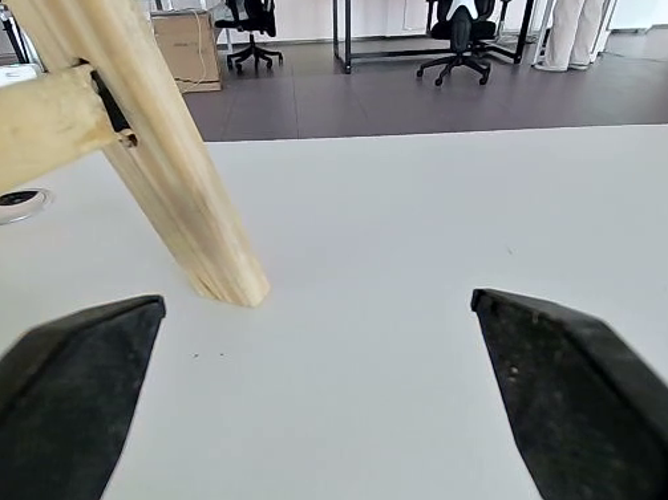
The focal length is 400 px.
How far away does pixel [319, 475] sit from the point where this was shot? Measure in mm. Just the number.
157
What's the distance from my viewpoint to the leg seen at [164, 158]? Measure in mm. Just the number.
175
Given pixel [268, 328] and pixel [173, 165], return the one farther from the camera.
pixel [268, 328]
